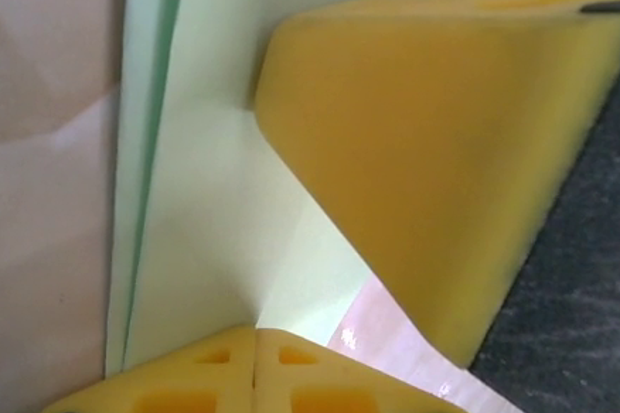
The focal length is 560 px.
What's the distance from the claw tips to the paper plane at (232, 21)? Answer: It measures 2.2 inches.
